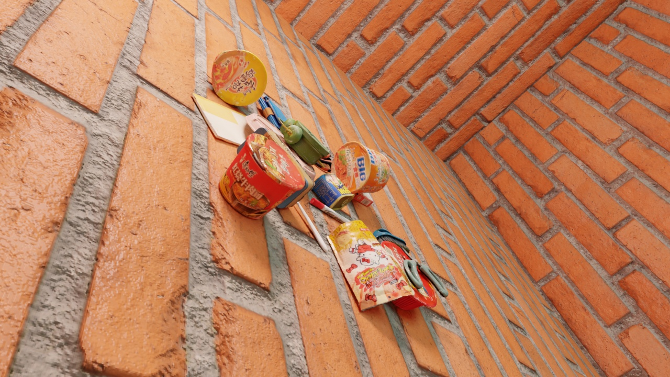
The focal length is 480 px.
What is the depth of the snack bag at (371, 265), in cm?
103.2
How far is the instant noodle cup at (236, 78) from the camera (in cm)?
123.5
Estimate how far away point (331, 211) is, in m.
1.181
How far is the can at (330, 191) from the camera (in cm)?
124.1
